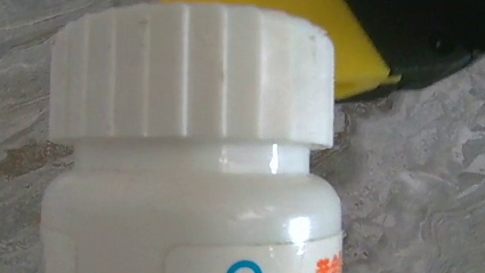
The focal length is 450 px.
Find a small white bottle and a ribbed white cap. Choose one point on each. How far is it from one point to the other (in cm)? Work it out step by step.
Small white bottle: at (191, 226), depth ≈ 4.9 cm
Ribbed white cap: at (174, 70), depth ≈ 4.8 cm
Offset in the image plane ≈ 1.7 cm
Depth offset = 4.9 − 4.8 = 0.1 cm
Straight-line distance = √(offset in the image plane² + depth offset²) = √(1.7² + 0.1²) = 1.7 cm
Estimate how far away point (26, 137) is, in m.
0.348
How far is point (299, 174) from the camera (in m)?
0.058
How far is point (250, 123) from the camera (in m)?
0.050
